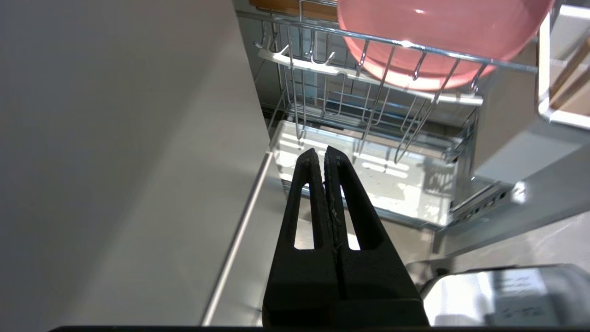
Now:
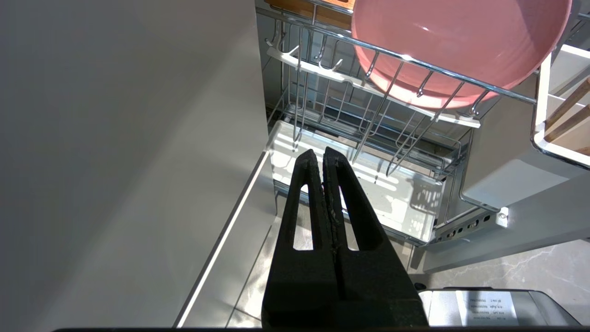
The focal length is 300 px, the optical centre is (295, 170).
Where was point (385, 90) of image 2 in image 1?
[381, 78]
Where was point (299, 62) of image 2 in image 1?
[291, 60]
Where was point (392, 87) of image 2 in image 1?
[387, 74]
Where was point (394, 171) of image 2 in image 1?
[402, 158]
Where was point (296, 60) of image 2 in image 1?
[288, 59]
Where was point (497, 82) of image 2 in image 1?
[495, 55]
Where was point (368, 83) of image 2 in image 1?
[363, 73]
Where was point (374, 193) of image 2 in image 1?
[386, 182]
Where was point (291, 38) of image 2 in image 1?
[282, 37]
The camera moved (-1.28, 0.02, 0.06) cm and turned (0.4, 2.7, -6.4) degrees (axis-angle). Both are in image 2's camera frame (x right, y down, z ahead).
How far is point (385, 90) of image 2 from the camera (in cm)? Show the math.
Match in image 1: (381, 78)
Lens distortion: small
Without the rotation = (381, 78) rotated by (-0.4, -2.7, 6.4) degrees = (375, 91)
Disparity in x = 375 − 385 = -10 px
Pixels from centre = 375 − 295 = 80 px
Depth = (focal length × move right − pixels from centre × move ahead) / disparity = (300 × (-1.28) − 80 × 0.06) / (-10) = (-384 − 4.8) / (-10) = -388.8 / (-10) = 38.9 cm
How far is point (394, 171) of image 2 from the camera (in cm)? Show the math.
Match in image 1: (402, 158)
Lens distortion: small
Without the rotation = (402, 158) rotated by (-0.4, -2.7, 6.4) degrees = (387, 171)
Disparity in x = 387 − 394 = -7 px, too small to triangulate
Estimated depth ≈ 65.9 cm
